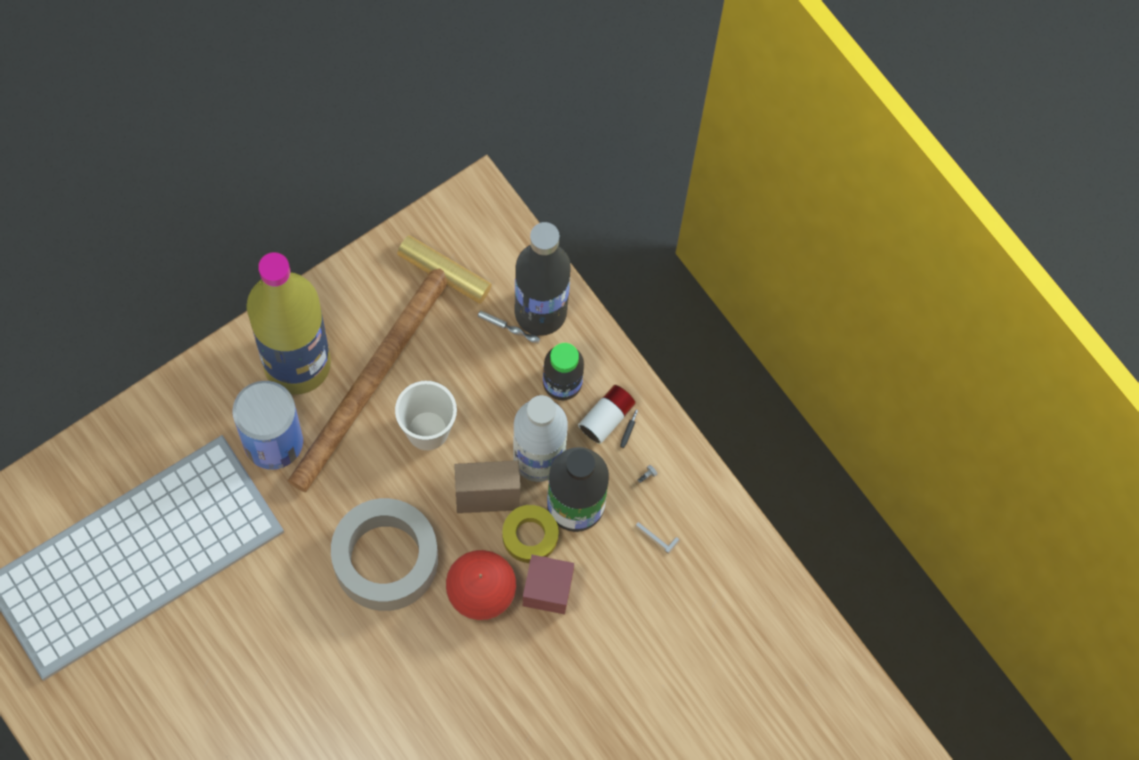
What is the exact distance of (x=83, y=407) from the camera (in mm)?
3617

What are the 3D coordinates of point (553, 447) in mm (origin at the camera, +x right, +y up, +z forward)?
(-17, -71, 2581)

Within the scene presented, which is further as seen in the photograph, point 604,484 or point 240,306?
point 240,306

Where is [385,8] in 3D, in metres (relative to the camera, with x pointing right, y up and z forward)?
(-0.289, 0.585, 3.836)

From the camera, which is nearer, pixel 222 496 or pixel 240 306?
pixel 222 496

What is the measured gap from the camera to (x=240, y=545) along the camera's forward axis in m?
2.648

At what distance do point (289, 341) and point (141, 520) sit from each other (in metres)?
0.279

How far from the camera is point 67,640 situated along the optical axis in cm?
261.0

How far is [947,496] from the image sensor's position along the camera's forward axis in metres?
3.289

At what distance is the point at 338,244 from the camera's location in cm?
370.9

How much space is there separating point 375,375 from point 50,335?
110.2 cm

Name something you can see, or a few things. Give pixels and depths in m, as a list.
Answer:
- keyboard [133,556]: 2.640 m

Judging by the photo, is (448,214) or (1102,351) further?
(448,214)

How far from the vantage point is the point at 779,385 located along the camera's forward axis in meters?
3.659

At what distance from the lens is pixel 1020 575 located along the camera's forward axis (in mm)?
3222

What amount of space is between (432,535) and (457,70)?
1348 mm

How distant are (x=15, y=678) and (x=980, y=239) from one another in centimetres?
115.0

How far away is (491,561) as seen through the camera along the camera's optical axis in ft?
8.532
